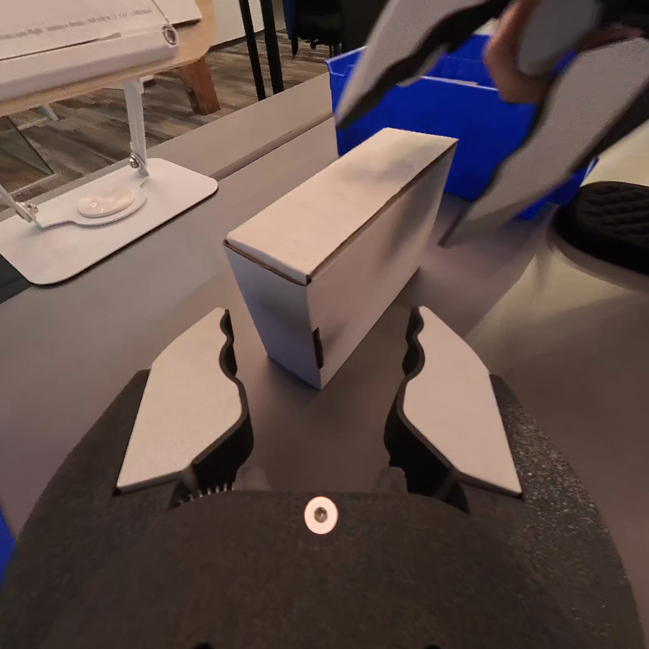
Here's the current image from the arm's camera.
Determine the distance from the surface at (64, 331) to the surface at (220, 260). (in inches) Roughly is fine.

about 6 in

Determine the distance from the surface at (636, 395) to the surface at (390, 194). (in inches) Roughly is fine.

about 8 in

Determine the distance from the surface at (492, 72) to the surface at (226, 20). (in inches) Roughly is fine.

about 232 in

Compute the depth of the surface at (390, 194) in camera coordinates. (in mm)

about 135 mm

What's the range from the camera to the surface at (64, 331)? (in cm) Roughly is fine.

about 23 cm

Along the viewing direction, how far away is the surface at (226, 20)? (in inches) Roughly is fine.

about 155 in

